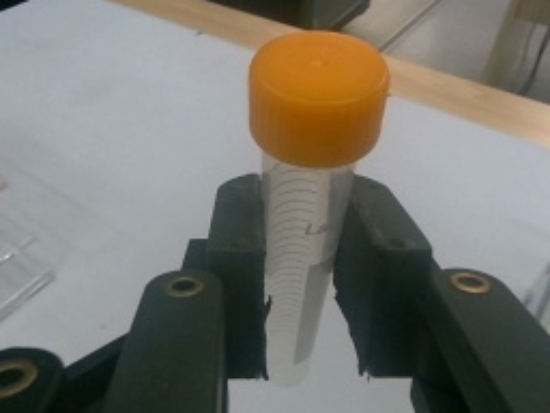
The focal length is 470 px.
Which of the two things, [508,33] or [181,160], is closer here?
[181,160]

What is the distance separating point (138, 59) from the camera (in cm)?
42.6

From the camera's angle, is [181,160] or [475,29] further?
[475,29]

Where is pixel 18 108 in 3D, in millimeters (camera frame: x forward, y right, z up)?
(365, -202, 77)

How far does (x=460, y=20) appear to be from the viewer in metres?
2.130

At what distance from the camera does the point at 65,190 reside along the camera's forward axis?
0.301 meters

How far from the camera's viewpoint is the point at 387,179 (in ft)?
1.038

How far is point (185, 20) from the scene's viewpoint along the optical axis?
52.9cm

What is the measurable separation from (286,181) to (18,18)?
0.526m

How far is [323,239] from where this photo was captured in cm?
7.8

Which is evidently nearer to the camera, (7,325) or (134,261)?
(7,325)

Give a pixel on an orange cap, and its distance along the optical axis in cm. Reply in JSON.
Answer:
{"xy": [319, 100], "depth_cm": 5.5}

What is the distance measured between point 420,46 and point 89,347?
1984mm

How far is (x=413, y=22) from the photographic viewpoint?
2.093m

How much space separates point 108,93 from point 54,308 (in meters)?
0.206

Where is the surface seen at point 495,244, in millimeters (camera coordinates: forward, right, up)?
(279, 131, -22)

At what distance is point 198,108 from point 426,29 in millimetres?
1950

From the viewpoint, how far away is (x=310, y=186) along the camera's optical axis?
6.7 cm
